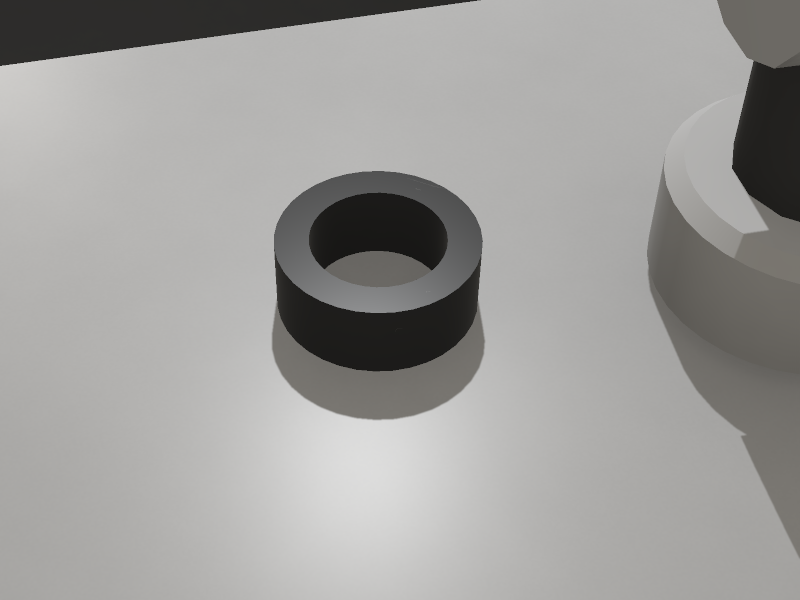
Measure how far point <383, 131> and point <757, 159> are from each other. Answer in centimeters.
11.3 cm
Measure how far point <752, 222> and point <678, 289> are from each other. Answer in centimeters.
2.6 cm
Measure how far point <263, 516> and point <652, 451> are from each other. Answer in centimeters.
8.5 cm
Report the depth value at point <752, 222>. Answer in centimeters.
30.4 cm
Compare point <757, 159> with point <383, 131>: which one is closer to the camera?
Point <757, 159>
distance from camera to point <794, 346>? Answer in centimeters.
30.9 cm
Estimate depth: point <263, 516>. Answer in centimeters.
28.9 cm
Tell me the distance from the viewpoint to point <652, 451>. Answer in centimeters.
30.3 cm
